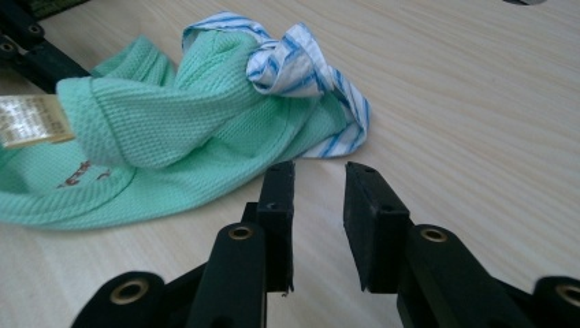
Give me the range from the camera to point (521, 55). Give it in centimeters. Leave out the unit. 22.4
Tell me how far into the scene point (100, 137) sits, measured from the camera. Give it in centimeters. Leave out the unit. 14.1
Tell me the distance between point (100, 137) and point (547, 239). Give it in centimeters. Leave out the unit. 22.7
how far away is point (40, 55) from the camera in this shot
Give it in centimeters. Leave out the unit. 18.6
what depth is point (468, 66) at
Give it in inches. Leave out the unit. 8.7
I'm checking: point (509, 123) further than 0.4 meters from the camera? No.
